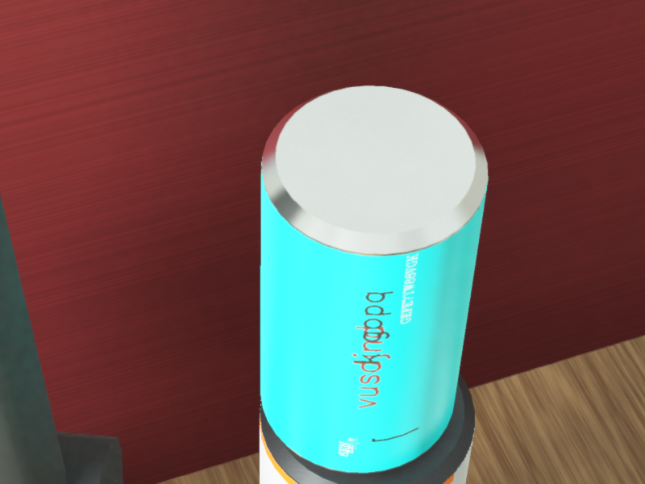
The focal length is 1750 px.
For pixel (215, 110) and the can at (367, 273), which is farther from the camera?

Pixel (215, 110)

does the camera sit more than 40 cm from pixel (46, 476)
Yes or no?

Yes

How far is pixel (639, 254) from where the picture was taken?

112 cm

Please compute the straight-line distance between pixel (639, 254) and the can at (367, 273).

66 cm

